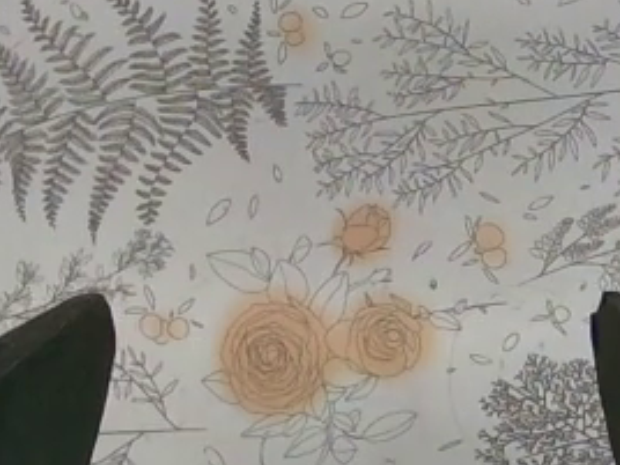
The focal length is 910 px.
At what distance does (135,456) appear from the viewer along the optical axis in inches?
13.52

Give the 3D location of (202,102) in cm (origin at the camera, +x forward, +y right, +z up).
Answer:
(34.7, -4.1, 4.9)

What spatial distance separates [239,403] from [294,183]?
8.3 cm

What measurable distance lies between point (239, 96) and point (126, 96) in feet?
0.149

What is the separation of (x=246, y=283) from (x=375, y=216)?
54 millimetres

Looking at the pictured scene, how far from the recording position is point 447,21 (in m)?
0.329

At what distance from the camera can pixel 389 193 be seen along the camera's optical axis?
1.081 ft

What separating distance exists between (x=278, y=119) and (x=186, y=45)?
0.047 meters

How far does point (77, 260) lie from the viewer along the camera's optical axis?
0.353 m

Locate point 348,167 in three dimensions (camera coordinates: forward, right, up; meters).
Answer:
(0.333, 0.014, 0.024)

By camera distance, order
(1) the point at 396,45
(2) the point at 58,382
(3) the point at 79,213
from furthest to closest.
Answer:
(3) the point at 79,213 > (1) the point at 396,45 > (2) the point at 58,382

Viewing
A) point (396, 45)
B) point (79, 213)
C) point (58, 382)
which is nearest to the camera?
point (58, 382)

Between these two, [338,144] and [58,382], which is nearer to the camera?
[58,382]

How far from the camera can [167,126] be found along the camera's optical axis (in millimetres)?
349

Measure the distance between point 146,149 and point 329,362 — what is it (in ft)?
0.349

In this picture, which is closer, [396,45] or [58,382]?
[58,382]

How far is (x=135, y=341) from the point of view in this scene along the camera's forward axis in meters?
0.346

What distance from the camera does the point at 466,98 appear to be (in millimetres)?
326

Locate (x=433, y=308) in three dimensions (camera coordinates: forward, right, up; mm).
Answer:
(324, 44, -27)

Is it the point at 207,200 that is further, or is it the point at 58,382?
the point at 207,200

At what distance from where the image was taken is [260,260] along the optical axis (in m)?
0.338

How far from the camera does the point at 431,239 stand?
32.5 cm

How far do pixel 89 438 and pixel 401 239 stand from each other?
201 millimetres
